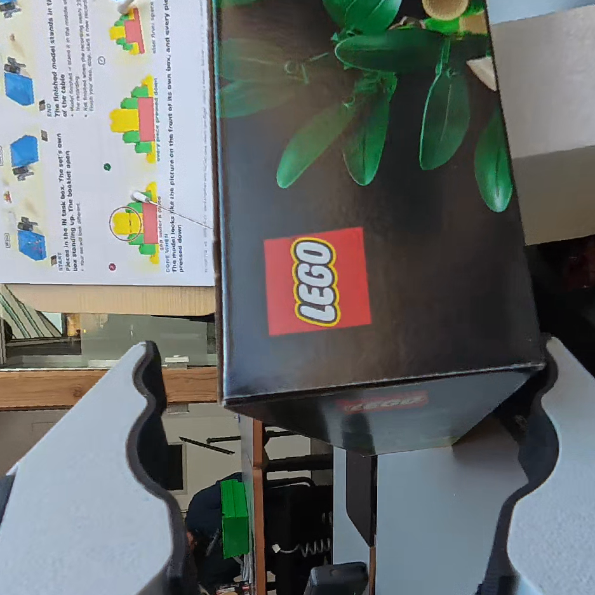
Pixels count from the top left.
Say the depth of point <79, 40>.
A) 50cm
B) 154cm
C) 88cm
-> A
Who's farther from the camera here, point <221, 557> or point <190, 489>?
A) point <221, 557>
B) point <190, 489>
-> B
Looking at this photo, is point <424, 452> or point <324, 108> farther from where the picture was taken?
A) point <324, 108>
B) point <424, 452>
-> B
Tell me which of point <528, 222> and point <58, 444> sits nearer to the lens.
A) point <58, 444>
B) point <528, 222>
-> A
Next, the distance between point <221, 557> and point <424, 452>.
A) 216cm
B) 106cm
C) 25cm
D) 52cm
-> A
